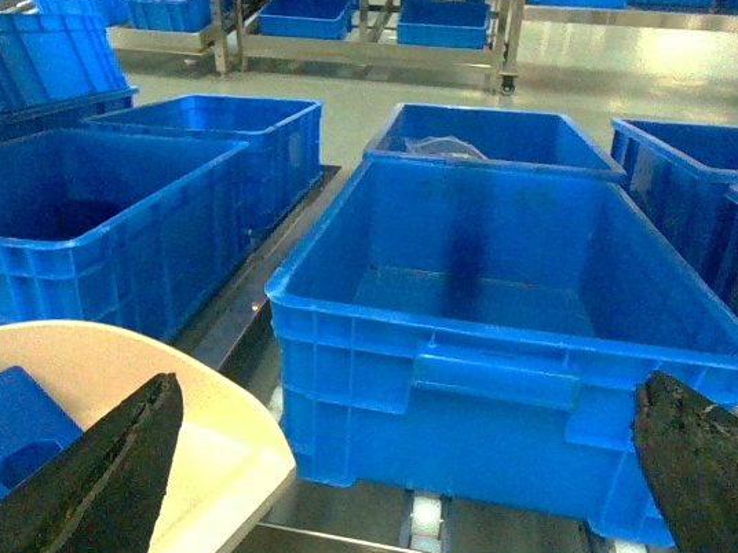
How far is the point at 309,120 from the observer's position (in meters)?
1.083

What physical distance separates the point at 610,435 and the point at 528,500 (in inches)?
3.39

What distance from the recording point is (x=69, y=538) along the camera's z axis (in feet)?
0.211

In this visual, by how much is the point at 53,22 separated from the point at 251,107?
402mm

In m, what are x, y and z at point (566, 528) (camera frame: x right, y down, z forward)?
(0.151, 0.194, 0.425)

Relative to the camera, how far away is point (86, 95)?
1.070 m

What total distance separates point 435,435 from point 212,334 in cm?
29.4

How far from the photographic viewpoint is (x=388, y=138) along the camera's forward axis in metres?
0.920

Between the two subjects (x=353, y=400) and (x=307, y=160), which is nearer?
(x=353, y=400)

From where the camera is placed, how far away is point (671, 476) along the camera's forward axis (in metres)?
0.091

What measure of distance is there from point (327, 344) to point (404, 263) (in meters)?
0.438

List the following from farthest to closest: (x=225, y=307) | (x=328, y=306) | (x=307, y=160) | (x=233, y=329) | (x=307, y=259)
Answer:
(x=307, y=160) > (x=225, y=307) > (x=233, y=329) > (x=307, y=259) > (x=328, y=306)

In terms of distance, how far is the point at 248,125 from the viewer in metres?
1.150

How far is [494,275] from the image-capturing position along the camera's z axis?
2.569 feet

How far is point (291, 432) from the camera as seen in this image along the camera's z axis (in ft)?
1.406

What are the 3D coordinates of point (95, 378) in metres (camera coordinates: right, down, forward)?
(-0.152, 0.057, 0.300)

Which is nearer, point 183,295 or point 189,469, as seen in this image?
point 189,469

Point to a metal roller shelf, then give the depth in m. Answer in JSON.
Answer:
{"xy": [313, 538], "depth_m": 0.375}
